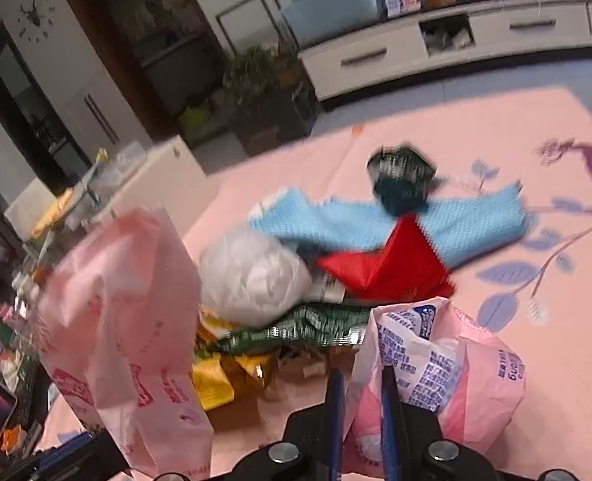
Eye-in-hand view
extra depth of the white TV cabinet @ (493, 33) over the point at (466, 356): 129 centimetres
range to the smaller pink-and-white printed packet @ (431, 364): 11 centimetres
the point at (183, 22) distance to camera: 251 centimetres
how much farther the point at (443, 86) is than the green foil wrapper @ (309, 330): 138 centimetres
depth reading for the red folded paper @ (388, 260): 24 centimetres
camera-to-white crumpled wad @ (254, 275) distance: 23 centimetres
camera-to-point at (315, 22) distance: 172 centimetres
